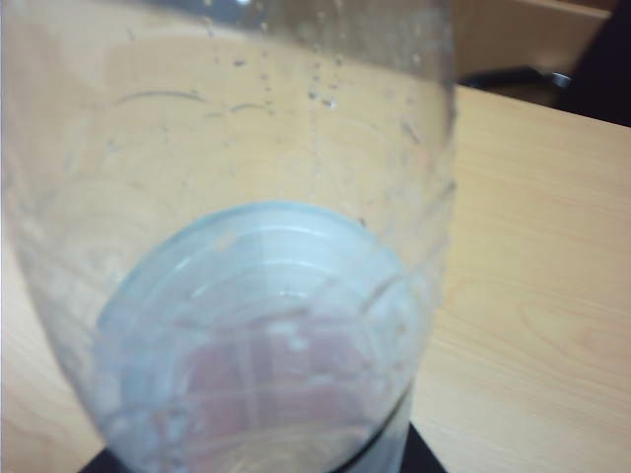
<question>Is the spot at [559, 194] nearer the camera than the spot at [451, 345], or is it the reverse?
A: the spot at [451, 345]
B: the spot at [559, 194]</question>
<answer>A</answer>
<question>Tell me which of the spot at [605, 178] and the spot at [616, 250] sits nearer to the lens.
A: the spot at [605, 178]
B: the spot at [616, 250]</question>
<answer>B</answer>
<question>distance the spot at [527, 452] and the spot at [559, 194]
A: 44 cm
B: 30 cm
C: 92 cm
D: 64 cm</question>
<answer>B</answer>
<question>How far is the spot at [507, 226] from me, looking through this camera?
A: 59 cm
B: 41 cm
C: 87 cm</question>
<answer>B</answer>
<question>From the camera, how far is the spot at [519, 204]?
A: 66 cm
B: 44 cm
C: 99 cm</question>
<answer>B</answer>
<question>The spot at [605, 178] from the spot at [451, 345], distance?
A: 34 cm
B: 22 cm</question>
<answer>A</answer>
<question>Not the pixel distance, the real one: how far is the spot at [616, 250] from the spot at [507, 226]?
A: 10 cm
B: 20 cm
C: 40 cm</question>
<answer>A</answer>
